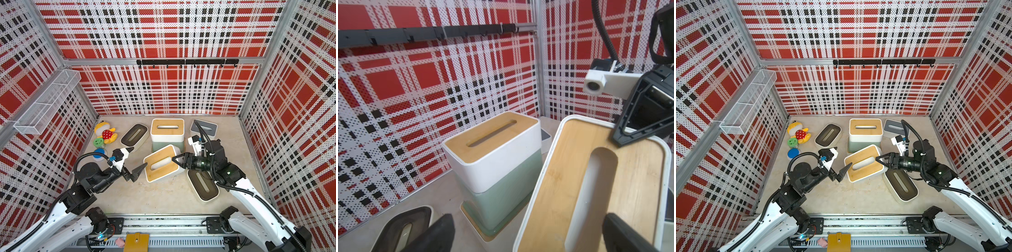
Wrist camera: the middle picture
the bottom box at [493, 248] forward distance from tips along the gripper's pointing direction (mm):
115
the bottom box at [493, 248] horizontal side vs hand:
left
